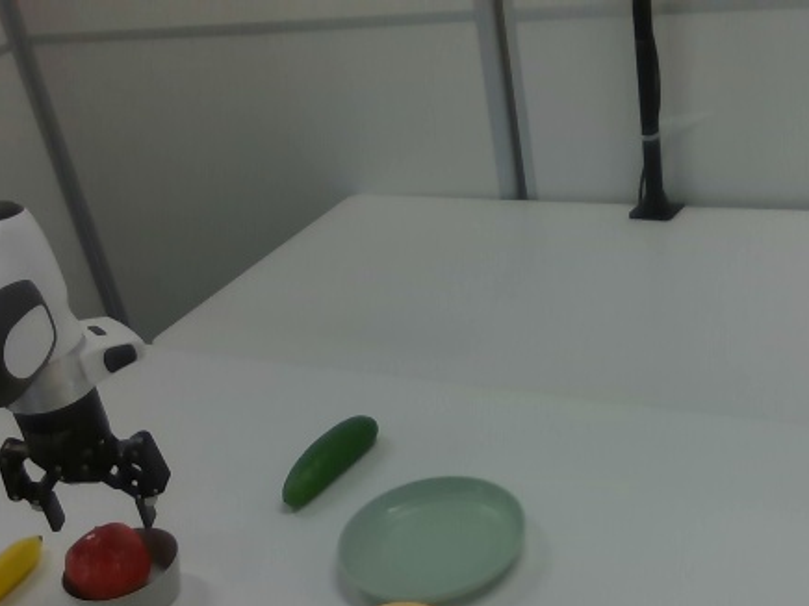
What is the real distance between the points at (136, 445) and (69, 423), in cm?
6.6
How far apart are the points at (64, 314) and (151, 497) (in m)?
0.22
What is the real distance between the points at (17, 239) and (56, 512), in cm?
32.1
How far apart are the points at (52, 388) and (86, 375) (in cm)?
3.2
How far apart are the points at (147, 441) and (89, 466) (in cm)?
5.7
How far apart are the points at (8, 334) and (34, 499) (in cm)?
27.9
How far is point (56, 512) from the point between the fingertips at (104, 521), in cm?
4.7
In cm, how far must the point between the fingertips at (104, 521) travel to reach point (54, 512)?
4.8
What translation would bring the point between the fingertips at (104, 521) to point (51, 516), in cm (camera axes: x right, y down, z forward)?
-4.7, -0.7, -1.9
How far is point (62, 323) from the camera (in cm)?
97.3
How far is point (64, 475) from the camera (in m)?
1.08
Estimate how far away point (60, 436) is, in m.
1.02
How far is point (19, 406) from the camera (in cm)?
99.0
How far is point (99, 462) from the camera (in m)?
1.07
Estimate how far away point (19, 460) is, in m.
1.08
